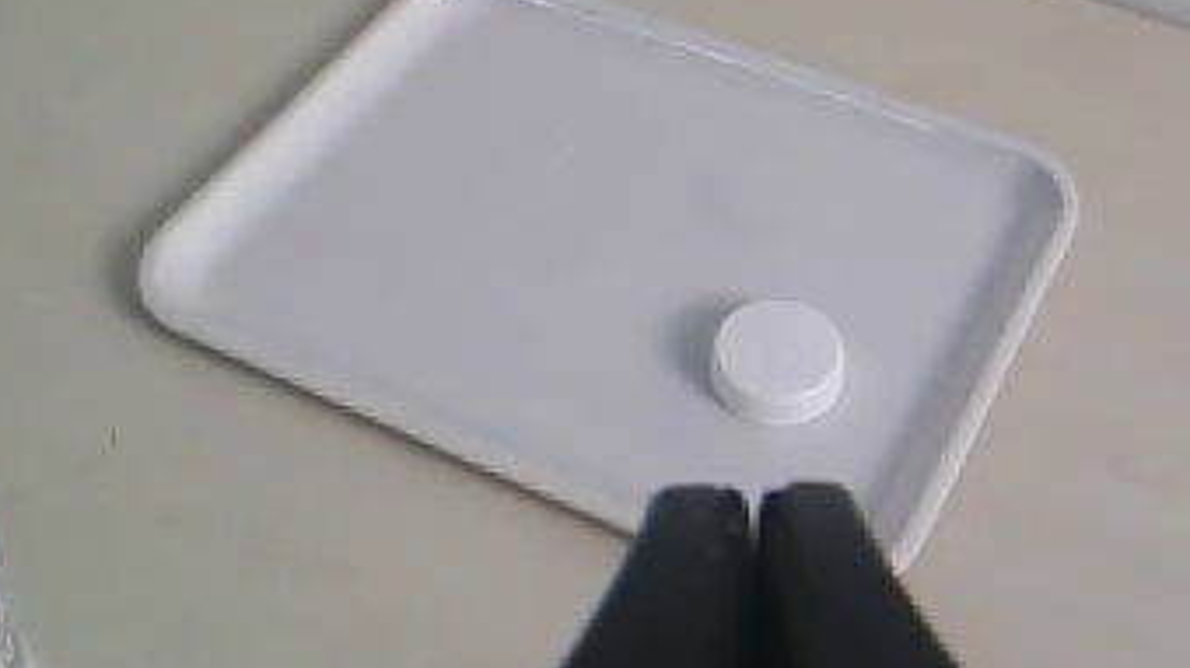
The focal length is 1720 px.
the white bottle cap at (x=778, y=351) - width:
39 millimeters
camera range to the white bottle cap at (x=778, y=351):
525 millimeters
